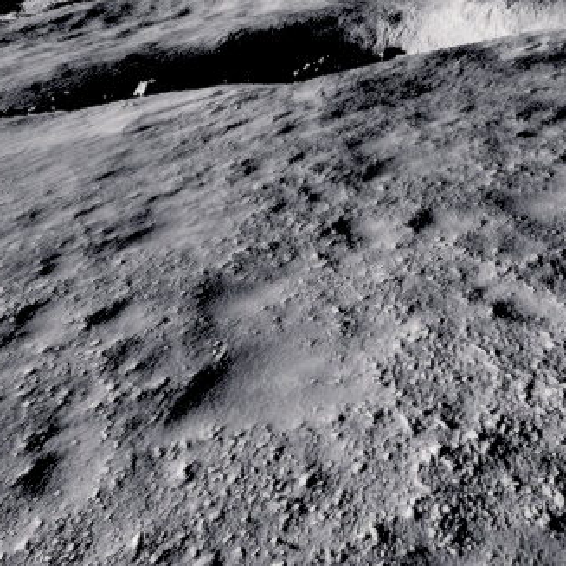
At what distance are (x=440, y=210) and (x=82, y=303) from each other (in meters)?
4.77

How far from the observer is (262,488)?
12.5 ft

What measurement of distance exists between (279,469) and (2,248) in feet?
21.8

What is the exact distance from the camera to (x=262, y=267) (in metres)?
6.86

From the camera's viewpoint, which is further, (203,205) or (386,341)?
(203,205)

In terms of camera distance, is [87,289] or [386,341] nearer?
[386,341]

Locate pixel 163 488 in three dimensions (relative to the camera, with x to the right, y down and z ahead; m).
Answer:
(-0.81, 1.34, 3.88)

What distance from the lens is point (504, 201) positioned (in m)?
7.50

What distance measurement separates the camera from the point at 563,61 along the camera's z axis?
14.4 m

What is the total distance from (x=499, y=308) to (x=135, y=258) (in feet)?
15.1

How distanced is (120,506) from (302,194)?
6098 mm

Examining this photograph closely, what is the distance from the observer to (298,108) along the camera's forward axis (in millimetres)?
14775

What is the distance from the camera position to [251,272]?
6.76 m

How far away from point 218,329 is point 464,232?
10.8 feet

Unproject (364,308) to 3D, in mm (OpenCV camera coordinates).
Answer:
(808, 226, 5729)

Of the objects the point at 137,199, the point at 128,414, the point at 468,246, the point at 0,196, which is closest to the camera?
the point at 128,414

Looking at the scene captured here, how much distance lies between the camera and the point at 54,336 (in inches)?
231

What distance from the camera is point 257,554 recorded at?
337cm

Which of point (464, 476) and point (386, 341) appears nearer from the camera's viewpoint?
point (464, 476)

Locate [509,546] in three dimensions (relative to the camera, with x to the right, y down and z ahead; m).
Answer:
(1.20, 1.37, 3.26)

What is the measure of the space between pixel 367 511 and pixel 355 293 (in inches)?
109

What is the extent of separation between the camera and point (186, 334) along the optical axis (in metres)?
5.64

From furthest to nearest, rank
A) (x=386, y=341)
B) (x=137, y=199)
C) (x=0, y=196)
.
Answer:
1. (x=0, y=196)
2. (x=137, y=199)
3. (x=386, y=341)
